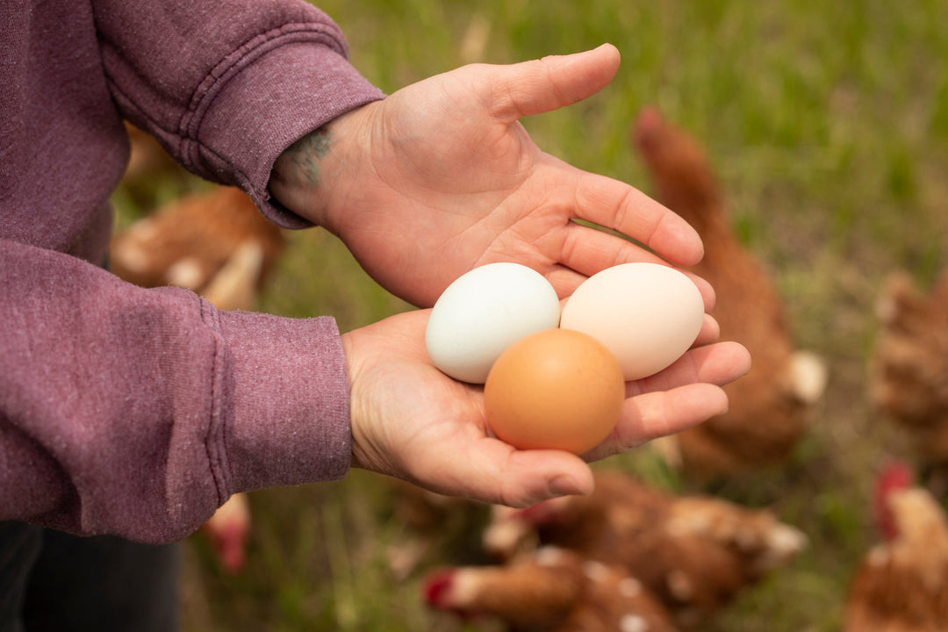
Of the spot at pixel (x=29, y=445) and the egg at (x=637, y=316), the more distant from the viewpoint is the egg at (x=637, y=316).
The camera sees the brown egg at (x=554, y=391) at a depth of 0.436 m.
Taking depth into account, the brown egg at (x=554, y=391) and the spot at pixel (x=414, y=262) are 0.110 m apart.
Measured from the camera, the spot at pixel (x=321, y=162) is 0.488 m away.
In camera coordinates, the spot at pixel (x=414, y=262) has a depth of 0.508 m.
